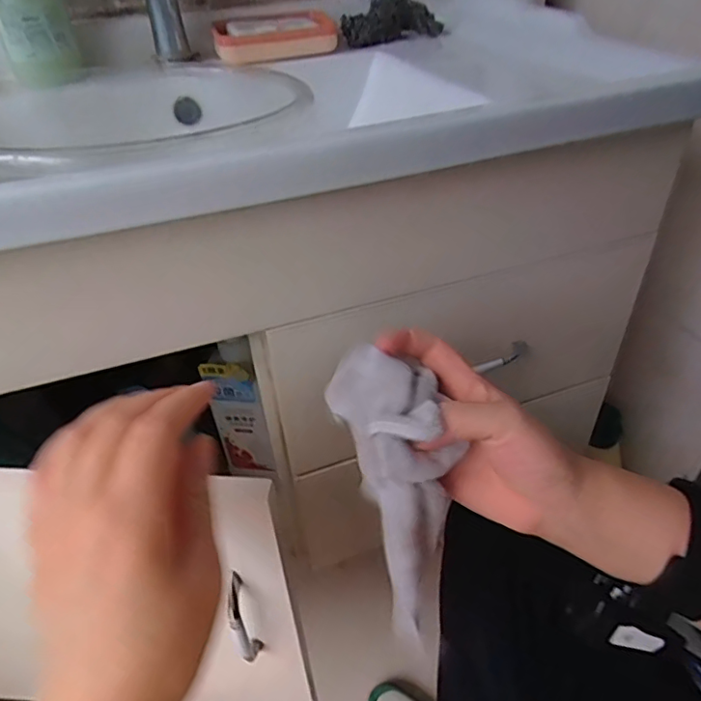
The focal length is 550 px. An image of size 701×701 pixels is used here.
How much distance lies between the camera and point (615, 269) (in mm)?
532

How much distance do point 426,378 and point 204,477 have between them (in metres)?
0.147

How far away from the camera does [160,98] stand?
59.9 centimetres

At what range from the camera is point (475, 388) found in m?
0.333

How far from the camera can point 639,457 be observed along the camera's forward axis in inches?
30.46

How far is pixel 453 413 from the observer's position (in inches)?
11.73

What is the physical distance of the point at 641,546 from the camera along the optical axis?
1.023ft

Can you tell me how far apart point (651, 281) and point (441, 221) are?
1.394 feet

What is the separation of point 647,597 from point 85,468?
12.63 inches

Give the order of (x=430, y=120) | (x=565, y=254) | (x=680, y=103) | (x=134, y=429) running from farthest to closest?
(x=565, y=254), (x=680, y=103), (x=430, y=120), (x=134, y=429)

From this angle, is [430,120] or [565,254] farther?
[565,254]

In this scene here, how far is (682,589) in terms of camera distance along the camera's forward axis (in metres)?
0.318

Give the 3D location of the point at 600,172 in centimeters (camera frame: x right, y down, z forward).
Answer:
(19.9, -14.2, 43.5)

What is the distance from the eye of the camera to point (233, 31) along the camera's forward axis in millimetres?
628

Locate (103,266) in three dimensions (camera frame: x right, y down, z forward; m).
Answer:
(-0.161, -0.055, 0.355)

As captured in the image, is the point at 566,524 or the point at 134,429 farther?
the point at 566,524

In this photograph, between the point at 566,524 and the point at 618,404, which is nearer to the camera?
the point at 566,524

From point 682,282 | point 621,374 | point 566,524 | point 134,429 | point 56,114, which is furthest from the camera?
point 621,374

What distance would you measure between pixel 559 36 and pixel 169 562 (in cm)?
64.8

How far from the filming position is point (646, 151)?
436 millimetres

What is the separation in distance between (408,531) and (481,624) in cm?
28.8

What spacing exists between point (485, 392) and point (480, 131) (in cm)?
17.9

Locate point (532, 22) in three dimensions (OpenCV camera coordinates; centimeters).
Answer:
(21.1, -38.1, 63.3)
